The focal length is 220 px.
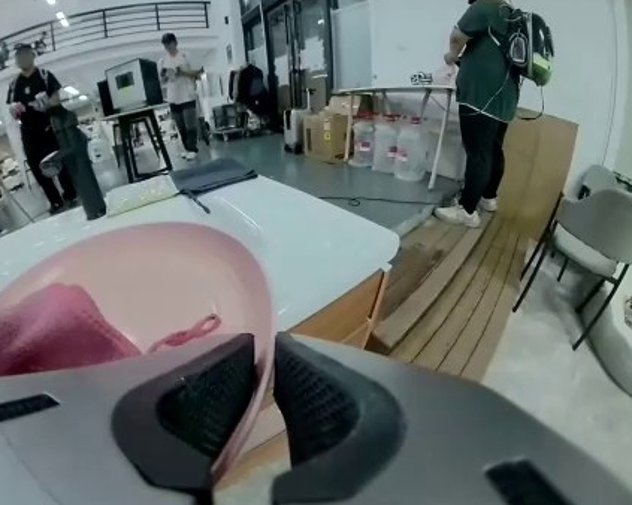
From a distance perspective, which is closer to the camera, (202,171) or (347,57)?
(202,171)

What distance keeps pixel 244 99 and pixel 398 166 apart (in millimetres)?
3094

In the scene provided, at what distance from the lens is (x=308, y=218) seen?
0.932ft

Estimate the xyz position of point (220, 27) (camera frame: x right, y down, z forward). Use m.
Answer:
(-1.706, -4.566, 3.025)

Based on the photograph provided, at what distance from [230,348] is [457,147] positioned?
224.5 cm

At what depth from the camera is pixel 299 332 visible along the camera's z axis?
17.9 centimetres

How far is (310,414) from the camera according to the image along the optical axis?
3.33 inches

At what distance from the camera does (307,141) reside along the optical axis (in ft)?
7.570

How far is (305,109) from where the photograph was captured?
90.80 inches

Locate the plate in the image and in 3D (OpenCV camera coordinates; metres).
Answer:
(154, 278), at (-0.141, 0.027, 0.169)

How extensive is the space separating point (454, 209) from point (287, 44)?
355.8 cm

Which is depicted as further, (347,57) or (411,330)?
(347,57)

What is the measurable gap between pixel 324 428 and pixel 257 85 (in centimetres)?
443.8

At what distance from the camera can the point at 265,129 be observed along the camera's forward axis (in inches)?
147.51

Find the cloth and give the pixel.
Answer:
[51,327]

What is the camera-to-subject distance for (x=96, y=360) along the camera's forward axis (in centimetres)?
6.9

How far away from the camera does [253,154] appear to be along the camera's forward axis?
8.625 ft

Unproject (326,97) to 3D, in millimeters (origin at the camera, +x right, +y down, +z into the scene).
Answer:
(231, -2163, 2821)

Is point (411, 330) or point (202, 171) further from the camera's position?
point (411, 330)
